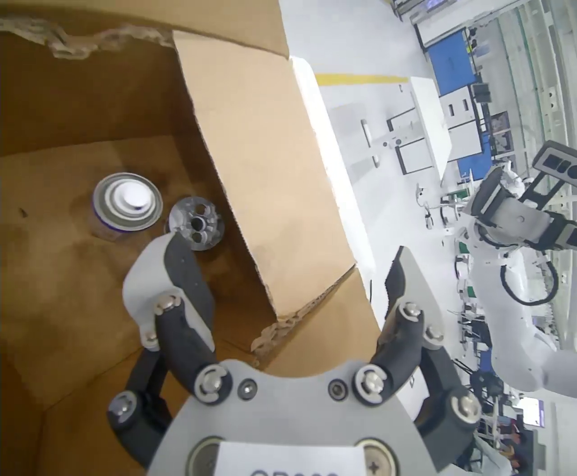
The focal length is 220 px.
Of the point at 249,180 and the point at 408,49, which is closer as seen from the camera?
the point at 249,180

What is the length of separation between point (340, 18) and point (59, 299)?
2984 mm

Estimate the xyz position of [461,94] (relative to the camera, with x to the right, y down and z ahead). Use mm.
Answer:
(1704, -1447, 2017)

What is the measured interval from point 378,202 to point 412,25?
425.5cm

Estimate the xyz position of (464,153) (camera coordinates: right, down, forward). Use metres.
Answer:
(1.806, -0.889, 2.153)

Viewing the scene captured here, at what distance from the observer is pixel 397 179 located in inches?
102.39

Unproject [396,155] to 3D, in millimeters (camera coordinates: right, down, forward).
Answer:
(1310, -1033, 2647)

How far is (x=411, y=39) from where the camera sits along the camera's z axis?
355.7cm

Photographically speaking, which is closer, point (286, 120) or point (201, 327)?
point (201, 327)

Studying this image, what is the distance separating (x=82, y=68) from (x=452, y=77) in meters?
6.123

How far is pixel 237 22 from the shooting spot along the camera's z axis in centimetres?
16.1

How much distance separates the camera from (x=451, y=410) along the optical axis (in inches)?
2.33

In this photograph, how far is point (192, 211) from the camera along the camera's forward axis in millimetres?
227

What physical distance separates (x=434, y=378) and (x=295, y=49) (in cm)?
202.8

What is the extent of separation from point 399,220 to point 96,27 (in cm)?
278.5

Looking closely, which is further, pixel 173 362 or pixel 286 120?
pixel 286 120

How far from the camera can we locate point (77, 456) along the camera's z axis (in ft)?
0.389

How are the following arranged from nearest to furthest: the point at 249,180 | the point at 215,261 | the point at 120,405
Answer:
the point at 120,405
the point at 249,180
the point at 215,261

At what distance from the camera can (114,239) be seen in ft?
0.696

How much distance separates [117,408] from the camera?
6.4cm

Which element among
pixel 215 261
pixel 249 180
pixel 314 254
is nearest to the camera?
pixel 249 180

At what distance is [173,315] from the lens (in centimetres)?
7.4

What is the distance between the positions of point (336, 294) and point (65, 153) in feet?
0.982
